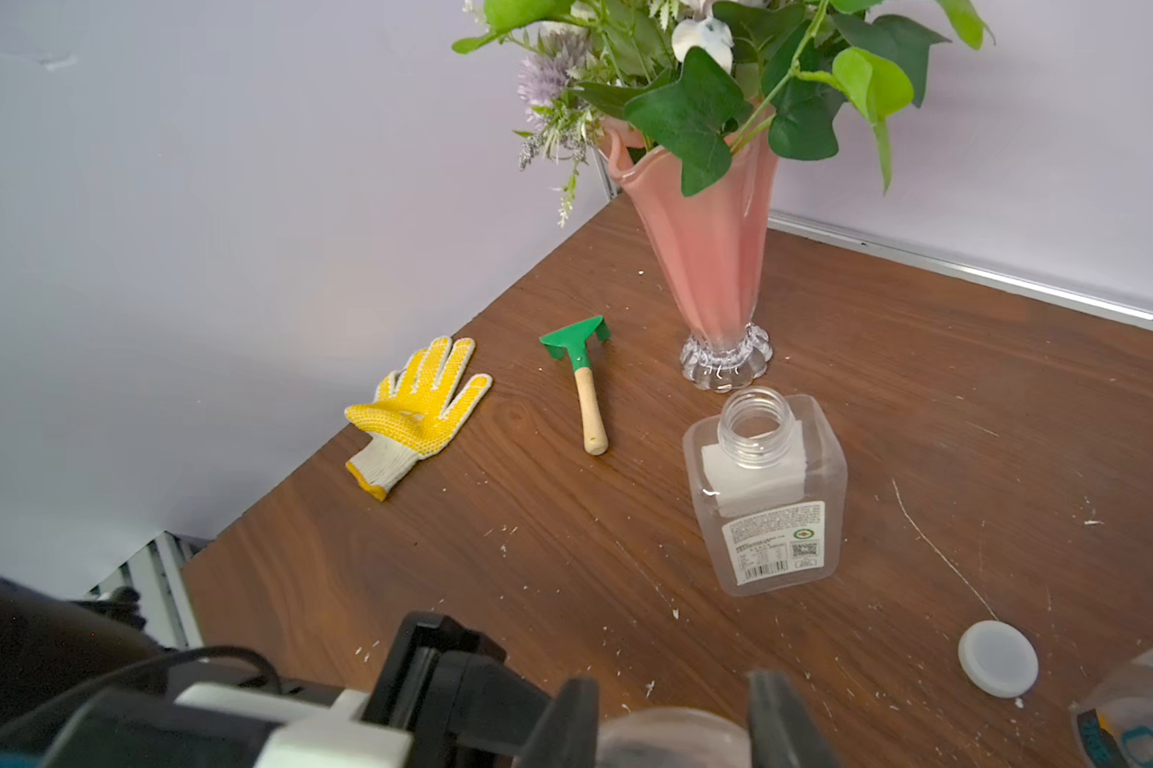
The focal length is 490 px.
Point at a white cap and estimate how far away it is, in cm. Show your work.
Pixel: (996, 649)
Opposite edges: (974, 683), (1022, 635)
Apparent size = √((1022 - 974)² + (683 - 635)²) = 68 px
Real size ≈ 4.4 cm
Distance from the camera = focal length × real size / apparent size = 490 × 4.4 / 68 = 31.7 cm
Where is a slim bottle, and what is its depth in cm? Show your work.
Pixel: (767, 466)
Opposite edges: (693, 504), (845, 469)
Apparent size = √((845 - 693)² + (504 - 469)²) = 156 px
Real size ≈ 8.5 cm
Distance from the camera = focal length × real size / apparent size = 490 × 8.5 / 156 = 26.7 cm
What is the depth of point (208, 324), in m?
0.51
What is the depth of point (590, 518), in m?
0.44
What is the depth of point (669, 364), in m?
0.53
